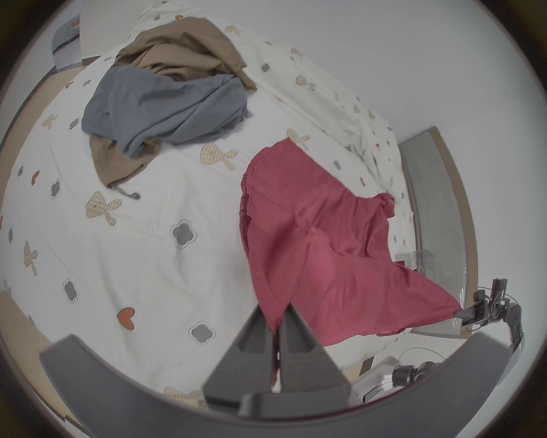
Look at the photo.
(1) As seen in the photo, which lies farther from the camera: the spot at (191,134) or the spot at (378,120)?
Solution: the spot at (378,120)
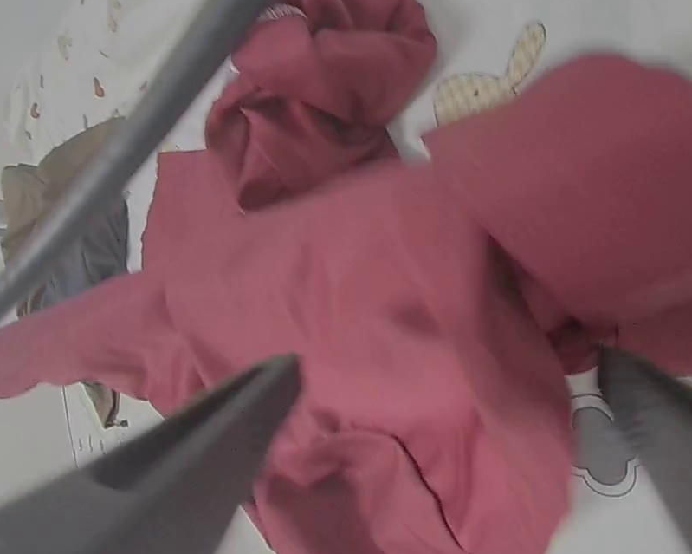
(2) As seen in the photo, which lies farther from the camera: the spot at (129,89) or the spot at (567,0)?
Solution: the spot at (129,89)
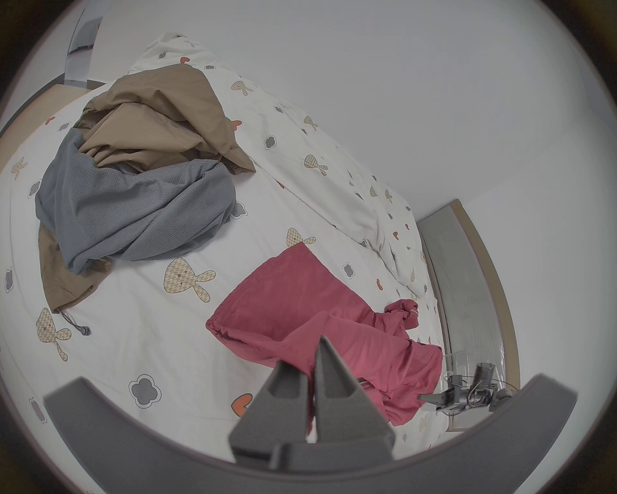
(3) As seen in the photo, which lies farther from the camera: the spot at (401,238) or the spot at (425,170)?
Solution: the spot at (425,170)
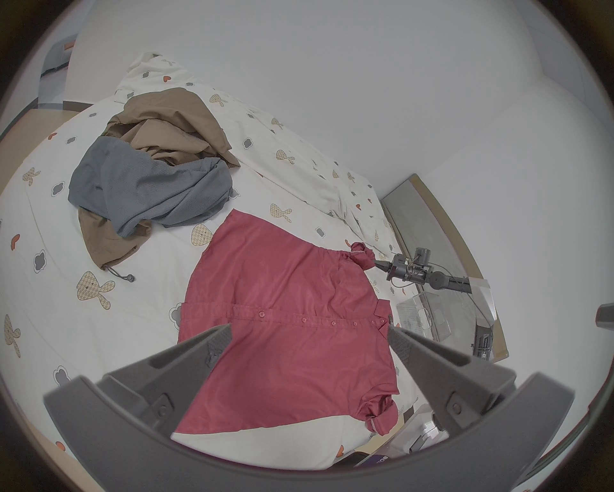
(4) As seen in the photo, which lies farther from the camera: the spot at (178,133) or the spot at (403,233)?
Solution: the spot at (403,233)
